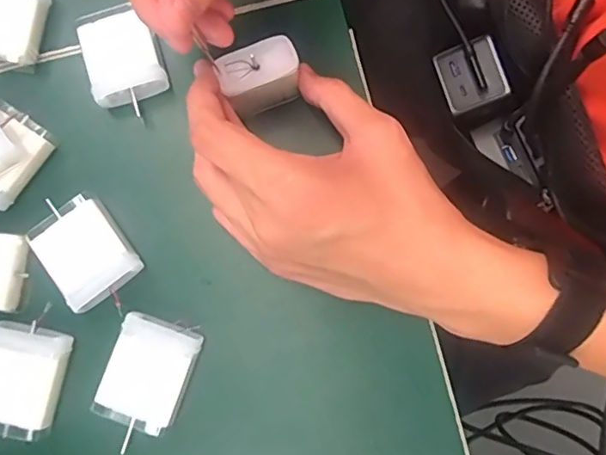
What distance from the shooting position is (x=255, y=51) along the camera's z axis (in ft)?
0.866

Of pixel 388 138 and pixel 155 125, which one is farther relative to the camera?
pixel 155 125

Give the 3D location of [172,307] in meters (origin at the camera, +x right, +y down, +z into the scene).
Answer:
(-0.071, 0.043, 0.301)

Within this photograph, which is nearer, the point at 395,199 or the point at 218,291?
the point at 395,199

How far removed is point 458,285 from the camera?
25.4cm

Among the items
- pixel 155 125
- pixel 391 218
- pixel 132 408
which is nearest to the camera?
pixel 391 218

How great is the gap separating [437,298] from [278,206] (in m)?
0.088

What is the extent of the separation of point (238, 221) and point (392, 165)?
7.9cm

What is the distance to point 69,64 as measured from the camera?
0.319 m

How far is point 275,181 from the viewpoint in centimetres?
22.7

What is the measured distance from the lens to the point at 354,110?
0.270 meters

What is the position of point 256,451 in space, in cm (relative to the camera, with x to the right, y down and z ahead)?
(-2.4, 11.7, 29.8)

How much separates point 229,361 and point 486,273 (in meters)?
0.142

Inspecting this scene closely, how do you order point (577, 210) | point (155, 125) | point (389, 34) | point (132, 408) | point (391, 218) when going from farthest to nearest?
point (389, 34), point (577, 210), point (155, 125), point (132, 408), point (391, 218)

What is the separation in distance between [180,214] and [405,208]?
0.435 feet

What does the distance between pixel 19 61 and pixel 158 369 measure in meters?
0.195

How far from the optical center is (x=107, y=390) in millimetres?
284

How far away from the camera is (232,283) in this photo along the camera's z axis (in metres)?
0.303

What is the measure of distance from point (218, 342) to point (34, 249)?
0.110 meters

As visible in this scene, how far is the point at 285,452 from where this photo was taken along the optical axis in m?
0.299

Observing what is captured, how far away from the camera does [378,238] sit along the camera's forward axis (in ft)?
0.799

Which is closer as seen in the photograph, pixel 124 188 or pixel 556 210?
pixel 124 188

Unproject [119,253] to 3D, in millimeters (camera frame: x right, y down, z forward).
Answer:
(-97, 13, 290)
